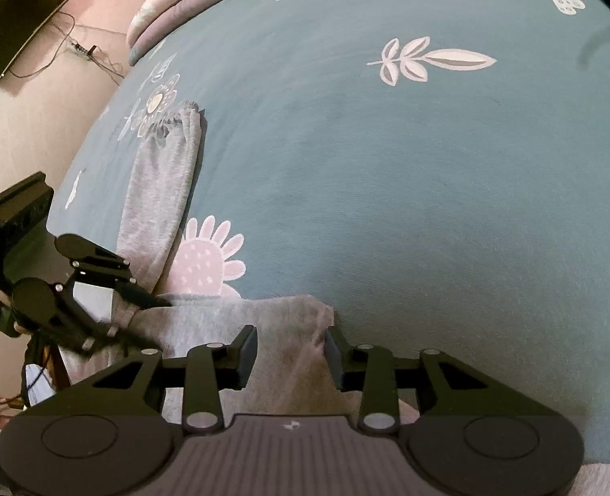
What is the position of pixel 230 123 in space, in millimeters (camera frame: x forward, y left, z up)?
(315, 83, 142)

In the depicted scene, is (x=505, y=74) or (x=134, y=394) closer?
(x=134, y=394)

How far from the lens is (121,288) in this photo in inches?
9.78

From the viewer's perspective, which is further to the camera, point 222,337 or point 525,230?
point 222,337

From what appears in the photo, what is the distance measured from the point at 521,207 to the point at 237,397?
0.675 feet

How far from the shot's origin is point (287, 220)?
22.0 centimetres

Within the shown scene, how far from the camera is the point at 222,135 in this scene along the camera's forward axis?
31.1 cm

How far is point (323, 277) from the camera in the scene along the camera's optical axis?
0.189 meters

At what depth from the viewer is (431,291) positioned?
15.2 cm

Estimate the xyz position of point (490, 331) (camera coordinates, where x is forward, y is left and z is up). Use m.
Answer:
(0.129, -0.095, -0.041)

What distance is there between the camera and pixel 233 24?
47.5 centimetres

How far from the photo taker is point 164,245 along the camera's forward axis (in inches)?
11.27

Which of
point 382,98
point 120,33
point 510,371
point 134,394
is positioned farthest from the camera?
point 120,33

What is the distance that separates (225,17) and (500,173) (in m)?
0.692

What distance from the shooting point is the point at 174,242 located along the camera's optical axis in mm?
289

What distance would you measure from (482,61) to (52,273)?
1.296 feet

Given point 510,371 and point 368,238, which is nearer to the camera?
point 510,371

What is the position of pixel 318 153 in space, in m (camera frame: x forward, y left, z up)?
(0.228, -0.011, 0.073)

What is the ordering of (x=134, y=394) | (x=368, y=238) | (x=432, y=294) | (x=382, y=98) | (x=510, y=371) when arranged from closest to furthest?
(x=134, y=394), (x=510, y=371), (x=432, y=294), (x=368, y=238), (x=382, y=98)

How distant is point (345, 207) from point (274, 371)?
4.46 inches

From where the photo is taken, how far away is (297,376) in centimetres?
15.9

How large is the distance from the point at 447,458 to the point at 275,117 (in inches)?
11.44

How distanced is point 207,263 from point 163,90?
1.582 ft
